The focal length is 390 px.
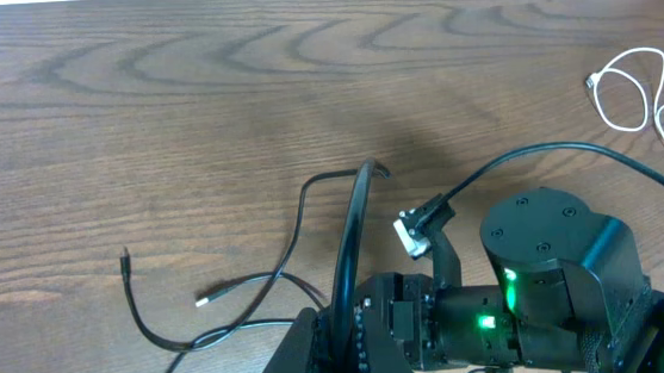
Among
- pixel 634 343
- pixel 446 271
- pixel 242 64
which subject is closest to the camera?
pixel 634 343

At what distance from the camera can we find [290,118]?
49.0cm

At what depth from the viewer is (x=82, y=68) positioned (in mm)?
459

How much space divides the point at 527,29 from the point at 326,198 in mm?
439

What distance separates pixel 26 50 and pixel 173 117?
18.1 centimetres

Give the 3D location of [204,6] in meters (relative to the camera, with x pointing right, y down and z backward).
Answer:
(-0.167, -0.236, -0.513)

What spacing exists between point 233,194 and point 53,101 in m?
0.23

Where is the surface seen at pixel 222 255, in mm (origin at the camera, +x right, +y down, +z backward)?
(-121, 76, -428)

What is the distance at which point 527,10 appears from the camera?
2.047 feet

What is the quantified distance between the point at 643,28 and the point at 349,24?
1.764 ft

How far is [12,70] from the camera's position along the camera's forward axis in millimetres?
443

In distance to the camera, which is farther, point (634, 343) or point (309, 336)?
point (634, 343)

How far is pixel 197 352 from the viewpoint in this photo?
1.301ft

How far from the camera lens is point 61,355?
0.37m

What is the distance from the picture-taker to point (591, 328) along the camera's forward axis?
19.9 centimetres

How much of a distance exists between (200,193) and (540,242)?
35.5 centimetres

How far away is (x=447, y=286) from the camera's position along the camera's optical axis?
0.30m

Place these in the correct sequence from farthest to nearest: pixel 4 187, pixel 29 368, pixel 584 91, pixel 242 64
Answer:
1. pixel 584 91
2. pixel 242 64
3. pixel 4 187
4. pixel 29 368

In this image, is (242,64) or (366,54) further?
(366,54)

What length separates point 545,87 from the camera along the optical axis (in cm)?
58.5

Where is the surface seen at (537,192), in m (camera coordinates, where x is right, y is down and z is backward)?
(0.121, 0.004, -0.225)

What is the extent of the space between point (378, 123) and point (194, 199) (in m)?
0.25

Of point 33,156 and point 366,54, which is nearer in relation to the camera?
point 33,156
